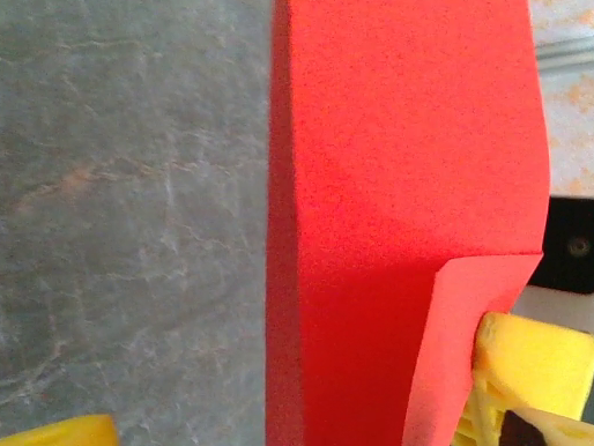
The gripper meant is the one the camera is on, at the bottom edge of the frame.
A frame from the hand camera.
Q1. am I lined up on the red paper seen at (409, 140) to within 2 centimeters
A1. nope

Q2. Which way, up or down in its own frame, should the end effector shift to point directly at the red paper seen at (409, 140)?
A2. up

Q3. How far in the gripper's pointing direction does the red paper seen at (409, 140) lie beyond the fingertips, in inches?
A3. 1.6

